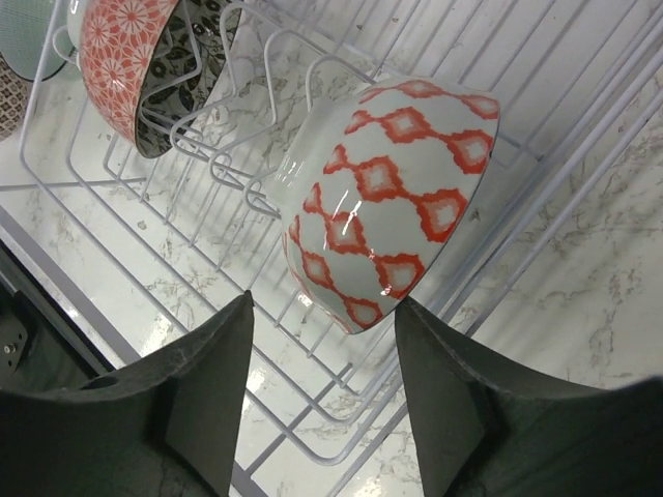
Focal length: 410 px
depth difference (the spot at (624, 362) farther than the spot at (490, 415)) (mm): 147
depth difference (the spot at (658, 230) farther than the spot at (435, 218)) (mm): 74
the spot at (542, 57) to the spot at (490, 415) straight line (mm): 216
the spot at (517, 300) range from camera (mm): 228
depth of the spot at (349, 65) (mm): 205
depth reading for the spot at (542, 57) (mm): 213
